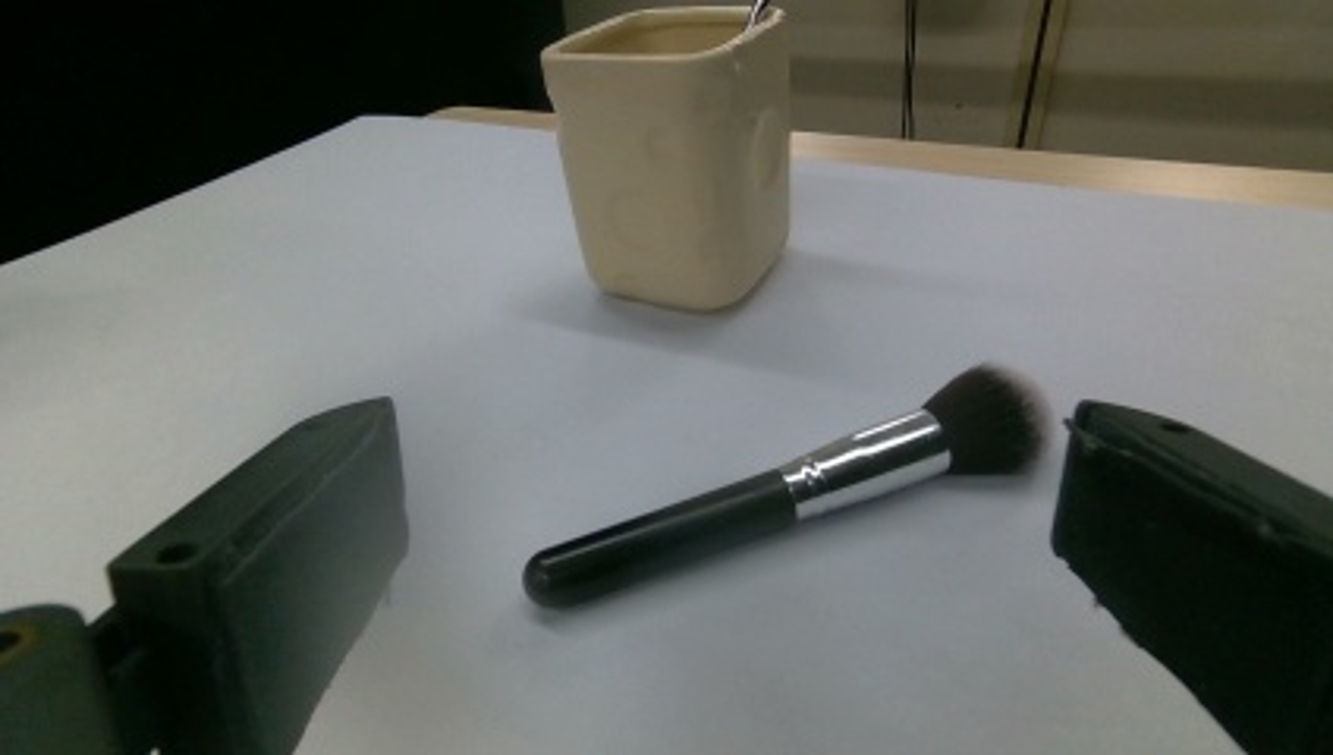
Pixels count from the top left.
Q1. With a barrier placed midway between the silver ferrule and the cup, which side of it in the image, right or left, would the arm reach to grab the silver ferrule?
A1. right

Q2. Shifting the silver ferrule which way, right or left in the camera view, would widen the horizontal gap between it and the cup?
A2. right

